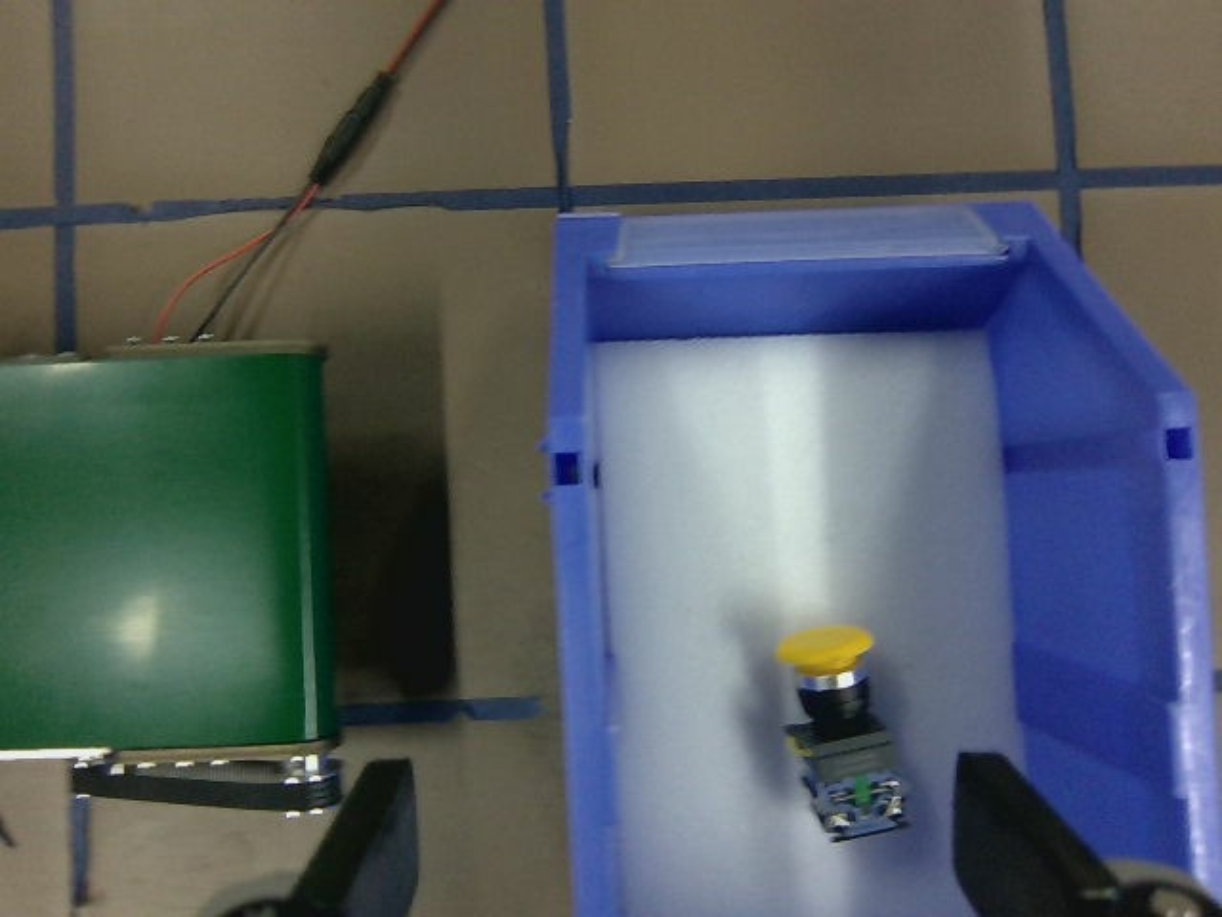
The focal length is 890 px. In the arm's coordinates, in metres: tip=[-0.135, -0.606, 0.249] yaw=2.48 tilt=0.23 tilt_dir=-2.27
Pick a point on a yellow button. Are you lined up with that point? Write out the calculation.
Yellow button: pixel (825, 650)
Going straight down, the gripper lands at: (642, 652)
Error right in the image ≈ 0.072 m
Error up in the image ≈ 0.002 m
Image right, in the arm's axes = (cos(yaw), sin(yaw)) = (cos(2.48), sin(2.48)) = (-0.789, 0.614)
Image up, in the arm's axes = (-sin(yaw), cos(yaw)) = (-0.614, -0.789)
Move = error right × image right + error up × image up = 0.072 × (-0.789, 0.614) + 0.002 × (-0.614, -0.789) = (-0.058, 0.043) m
New position = tip + move = (-0.135, -0.606) + (-0.058, 0.043) = (-0.193, -0.563) m
Length of the move = √((-0.058)² + 0.043²) = 0.072 m
Lined up (within 0.02 m)? 0.072 ≥ 0.02, so no
